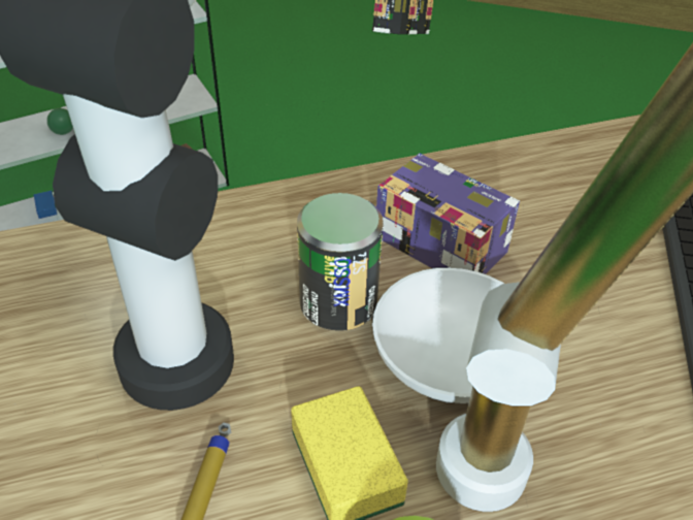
Query: From the camera's point of view, is the can located at x=339, y=260 more than 100 cm away? Return a boolean.
Result: false
Query: Tell me: the point at x=532, y=277 or the point at x=429, y=181, which is nearer the camera?
Result: point at x=532, y=277
Query: Report the depth value at the box located at x=446, y=217. Measure in cm. A rough figure will do.
Result: 71
Query: Between the point at x=411, y=291 and the point at x=180, y=348, what's closest to the camera?
Result: point at x=180, y=348
Query: Tell me how far into the scene the sponge located at x=349, y=456 sits, measured from the camera. Measure in cm. A rough figure will do.
Result: 56
